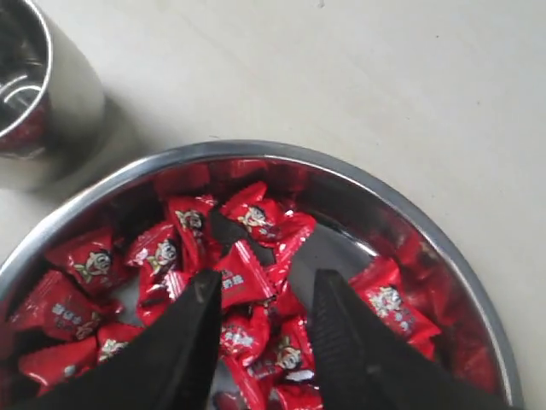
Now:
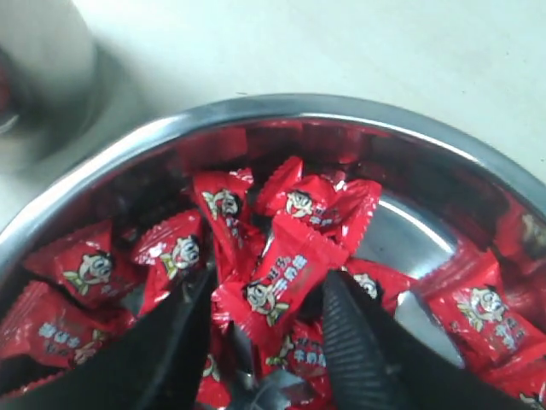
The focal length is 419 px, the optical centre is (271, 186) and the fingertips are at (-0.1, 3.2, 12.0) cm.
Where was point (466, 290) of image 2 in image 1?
[375, 288]
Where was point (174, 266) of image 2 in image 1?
[157, 264]
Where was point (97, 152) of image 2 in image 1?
[105, 177]
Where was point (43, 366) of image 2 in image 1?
[49, 338]
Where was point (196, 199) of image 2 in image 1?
[170, 216]
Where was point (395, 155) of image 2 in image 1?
[328, 189]
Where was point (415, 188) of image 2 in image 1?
[341, 213]
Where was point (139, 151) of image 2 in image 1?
[136, 177]
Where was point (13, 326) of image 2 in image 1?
[33, 304]
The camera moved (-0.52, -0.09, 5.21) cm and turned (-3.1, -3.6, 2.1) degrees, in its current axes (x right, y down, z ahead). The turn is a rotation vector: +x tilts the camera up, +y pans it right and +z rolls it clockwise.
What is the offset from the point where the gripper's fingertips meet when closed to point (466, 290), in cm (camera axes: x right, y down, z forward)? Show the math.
In image 1: (375, 288)
Lens distortion: small
Corrected for the turn = (375, 288) rotated by (3.1, 3.6, -2.1) degrees = (405, 262)
Shift in x = 405 - 466 = -61 px
Pixels from centre = 405 - 271 = 134 px
Depth = (focal length * move right - pixels from centre * move ahead) / shift = (419 * (-0.52) - 134 * 5.21) / (-61) = (-217.88 - 698.14) / (-61) = -916.02 / (-61) = 15.0 cm
Right of the camera = (x - centre x) * depth / focal length = (466 - 271) * 15.0 / 419 = 7.0 cm
Down from the camera = (y - centre y) * depth / focal length = (290 - 186) * 15.0 / 419 = 3.7 cm
Offset = (right, down, depth) - fingertips = (7.0, 3.7, 15.0) - (-0.1, 3.2, 12.0) = (7.1, 0.5, 3.0) cm
If I closed now, would that point be between the fingertips? no
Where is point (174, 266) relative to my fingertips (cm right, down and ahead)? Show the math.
In image 1: (157, 264)
Lens distortion: small
Corrected for the turn = (157, 264) rotated by (3.1, 3.6, -2.1) degrees = (188, 243)
Shift in y = 243 - 266 = -23 px
Pixels from centre = 243 - 186 = 57 px
Depth = (focal length * move down - pixels from centre * move ahead) / shift = (419 * (-0.09) - 57 * 5.21) / (-23) = (-37.71 - 296.97) / (-23) = -334.68 / (-23) = 14.6 cm
Right of the camera = (x - centre x) * depth / focal length = (174 - 271) * 14.6 / 419 = -3.4 cm
Down from the camera = (y - centre y) * depth / focal length = (266 - 186) * 14.6 / 419 = 2.8 cm
Offset = (right, down, depth) - fingertips = (-3.4, 2.8, 14.6) - (-0.1, 3.2, 12.0) = (-3.3, -0.4, 2.6) cm
If I closed now, would that point be between the fingertips? no
